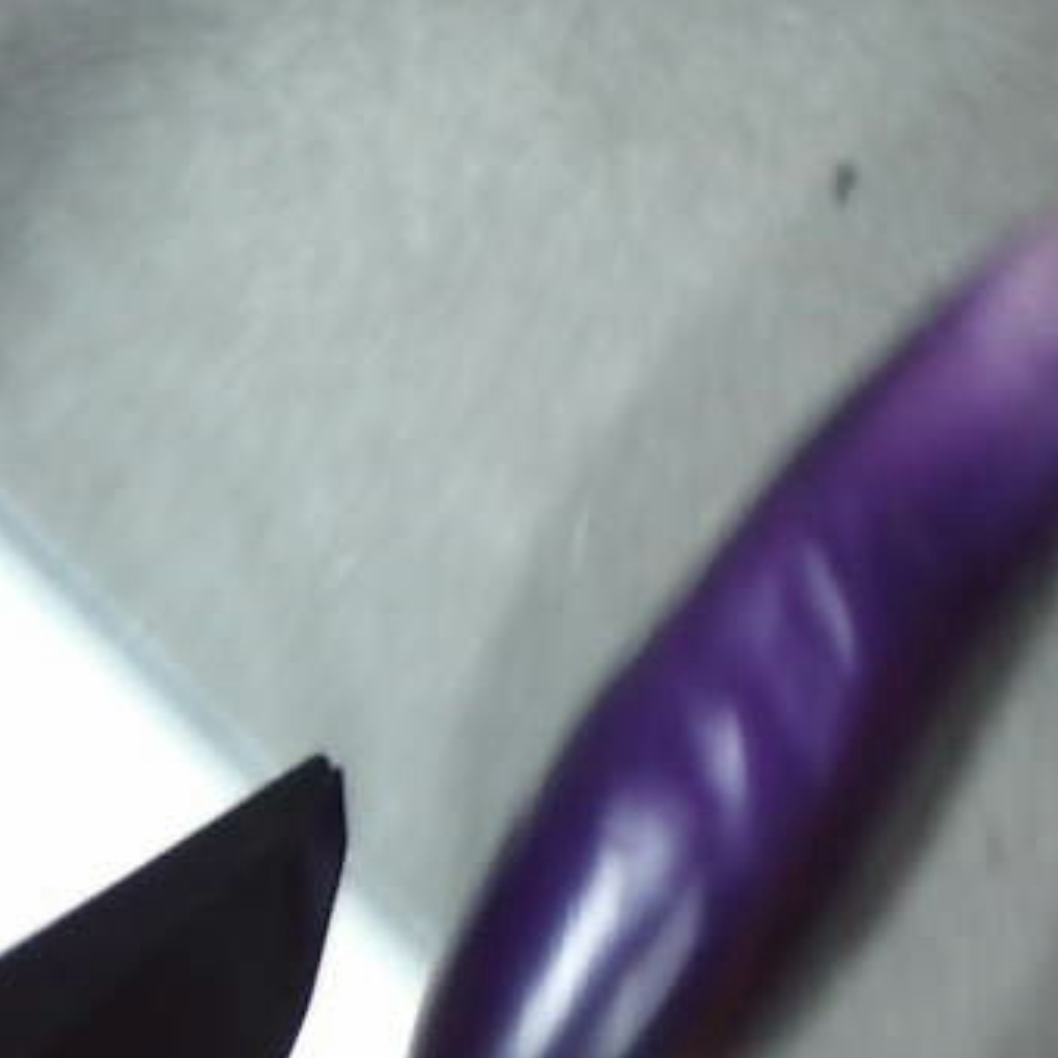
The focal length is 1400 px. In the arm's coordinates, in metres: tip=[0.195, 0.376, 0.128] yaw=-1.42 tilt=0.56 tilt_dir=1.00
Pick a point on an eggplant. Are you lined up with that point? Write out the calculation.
Eggplant: pixel (860, 655)
Going straight down, the gripper lands at: (980, 659)
Offset right in the image ≈ -0.014 m
Offset up in the image ≈ 0.001 m
Image right, in the arm's axes = (cos(yaw), sin(yaw)) = (cos(-1.42), sin(-1.42)) = (0.150, -0.989)
Image up, in the arm's axes = (-sin(yaw), cos(yaw)) = (0.989, 0.150)
Move = offset right × image right + offset up × image up = -0.014 × (0.150, -0.989) + 0.001 × (0.989, 0.150) = (-0.001, 0.014) m
Target = tip + move = (0.195, 0.376) + (-0.001, 0.014) = (0.194, 0.390) m
Length of the move = √((-0.001)² + 0.014²) = 0.014 m
Lined up (within 0.02 m)? 0.014 < 0.02, so yes
